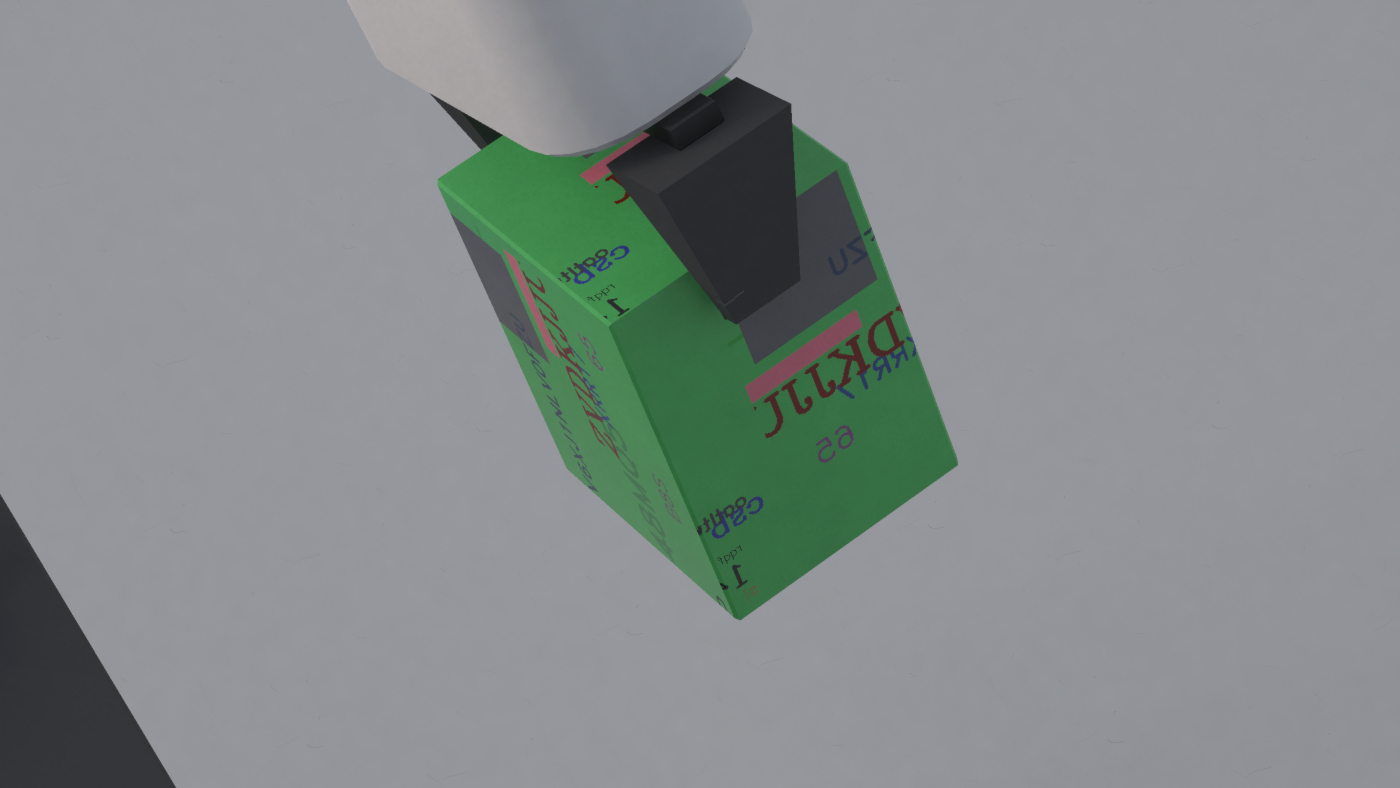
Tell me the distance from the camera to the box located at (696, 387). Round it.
94cm

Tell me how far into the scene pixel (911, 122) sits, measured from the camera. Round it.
311cm

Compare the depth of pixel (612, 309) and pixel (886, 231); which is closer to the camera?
pixel (612, 309)

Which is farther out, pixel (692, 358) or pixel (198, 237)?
pixel (198, 237)

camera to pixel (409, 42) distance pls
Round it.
94cm

